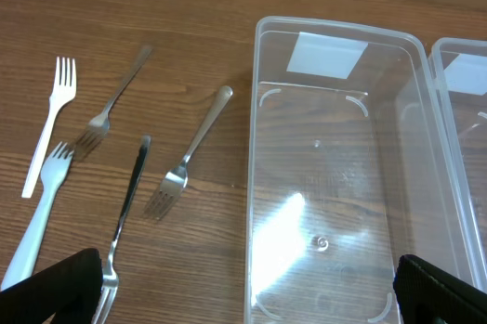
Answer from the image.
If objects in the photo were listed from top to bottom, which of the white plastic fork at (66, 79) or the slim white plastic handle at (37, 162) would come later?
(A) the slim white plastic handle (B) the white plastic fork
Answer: A
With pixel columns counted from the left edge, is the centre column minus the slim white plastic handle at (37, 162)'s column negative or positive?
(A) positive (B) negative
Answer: A
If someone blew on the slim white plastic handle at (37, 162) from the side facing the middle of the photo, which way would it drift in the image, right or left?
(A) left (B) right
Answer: A
